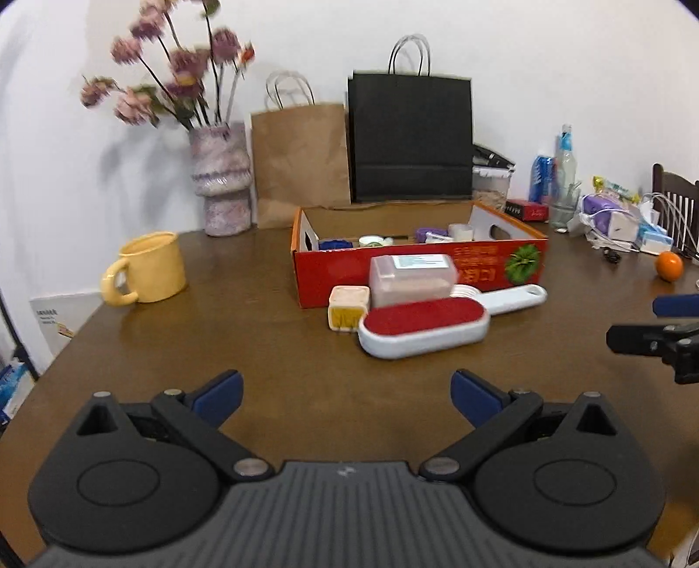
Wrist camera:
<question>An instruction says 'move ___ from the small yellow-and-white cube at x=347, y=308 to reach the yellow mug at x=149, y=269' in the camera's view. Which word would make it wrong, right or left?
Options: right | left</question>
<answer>right</answer>
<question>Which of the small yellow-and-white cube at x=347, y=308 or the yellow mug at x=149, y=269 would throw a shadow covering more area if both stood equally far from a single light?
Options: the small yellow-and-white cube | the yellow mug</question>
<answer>the yellow mug</answer>
